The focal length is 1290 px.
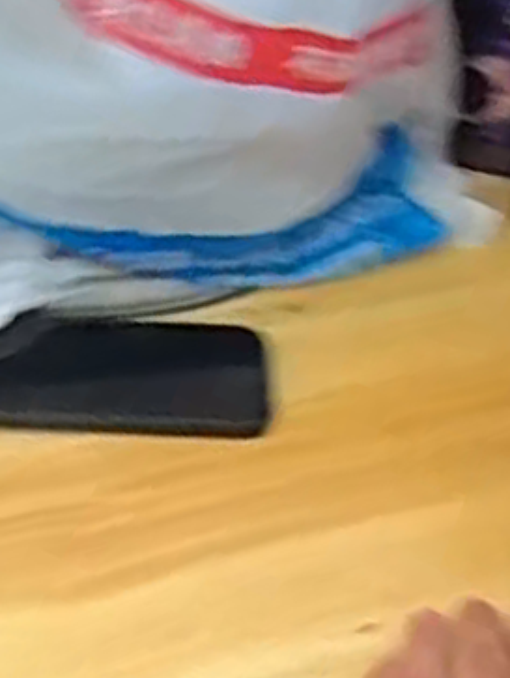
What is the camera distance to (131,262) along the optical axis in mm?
705

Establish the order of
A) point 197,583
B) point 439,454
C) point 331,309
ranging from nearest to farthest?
point 197,583, point 439,454, point 331,309

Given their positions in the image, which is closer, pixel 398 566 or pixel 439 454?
pixel 398 566

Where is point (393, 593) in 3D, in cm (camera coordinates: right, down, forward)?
(5.9, 10.7, 56.8)

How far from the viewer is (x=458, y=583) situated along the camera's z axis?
581 millimetres

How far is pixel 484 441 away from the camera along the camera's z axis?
2.158 ft

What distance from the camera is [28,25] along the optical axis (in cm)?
62.9

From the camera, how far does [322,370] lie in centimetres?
69.3

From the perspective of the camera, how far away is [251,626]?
55.2 centimetres

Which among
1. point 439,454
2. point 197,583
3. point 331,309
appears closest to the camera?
point 197,583

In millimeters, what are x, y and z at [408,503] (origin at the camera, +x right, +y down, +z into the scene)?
(71, 76, 616)

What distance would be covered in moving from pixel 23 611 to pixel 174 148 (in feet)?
0.736

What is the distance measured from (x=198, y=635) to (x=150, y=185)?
8.80 inches

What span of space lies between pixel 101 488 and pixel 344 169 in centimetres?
22.0

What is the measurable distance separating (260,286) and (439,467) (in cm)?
16.2

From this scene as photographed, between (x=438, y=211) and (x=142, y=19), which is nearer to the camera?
(x=142, y=19)

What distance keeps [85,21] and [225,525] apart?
0.245 meters

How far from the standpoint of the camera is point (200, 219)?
680 millimetres

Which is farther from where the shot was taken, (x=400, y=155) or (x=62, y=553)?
(x=400, y=155)

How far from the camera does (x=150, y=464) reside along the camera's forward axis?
0.621 m

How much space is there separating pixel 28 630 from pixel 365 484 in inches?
6.87

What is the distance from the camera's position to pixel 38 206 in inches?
25.65

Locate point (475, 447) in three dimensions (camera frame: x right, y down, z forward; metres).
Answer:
(0.110, 0.053, 0.654)
